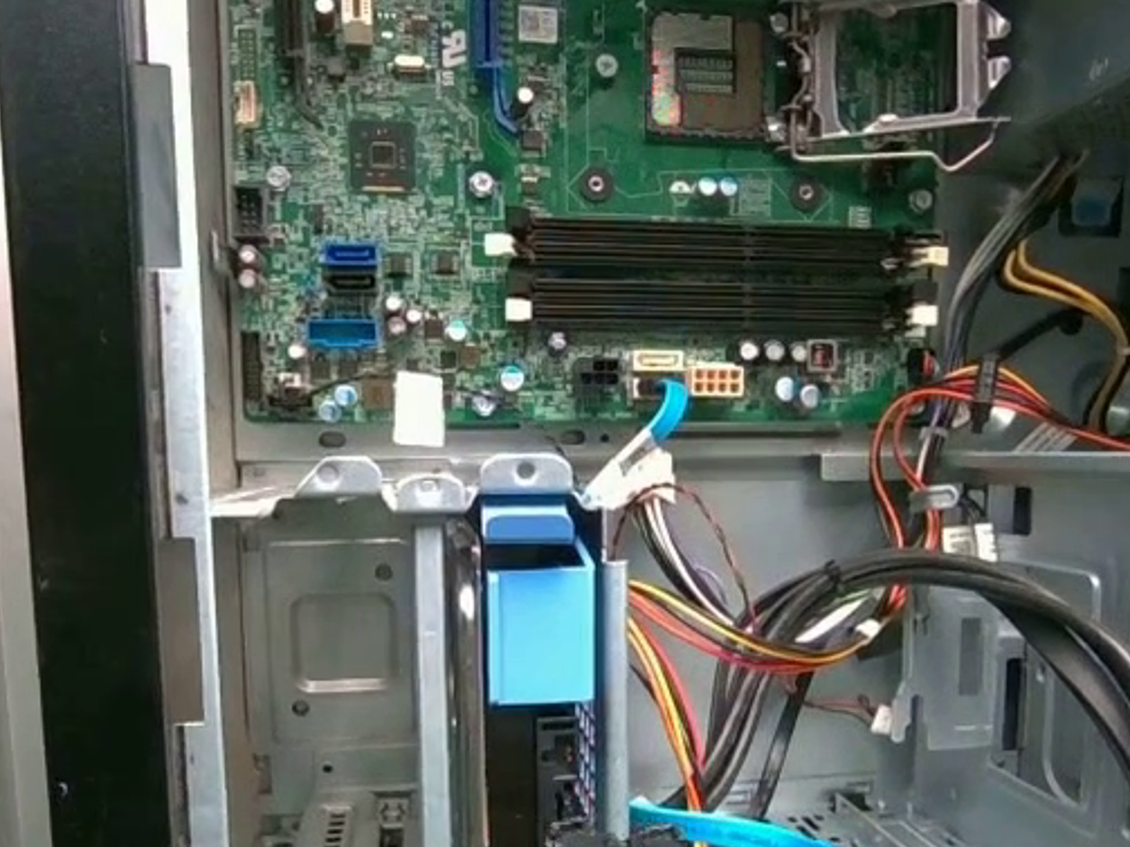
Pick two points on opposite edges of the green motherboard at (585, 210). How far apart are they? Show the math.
True span ~ 24.9 cm
Opposite edges: (234, 210), (931, 210)
Span in pixels = 931 - 234 = 697 px
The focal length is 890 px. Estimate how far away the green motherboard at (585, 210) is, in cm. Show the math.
Distance = focal length * true span / span in pixels = 890 * 24.9 / 697 = 31.8 cm
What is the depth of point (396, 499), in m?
0.168
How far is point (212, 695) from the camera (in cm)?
15.9
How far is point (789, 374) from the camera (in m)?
0.326
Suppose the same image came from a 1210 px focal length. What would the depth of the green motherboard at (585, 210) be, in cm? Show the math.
Distance = focal length * true span / span in pixels = 1210 * 24.9 / 697 = 43.2 cm
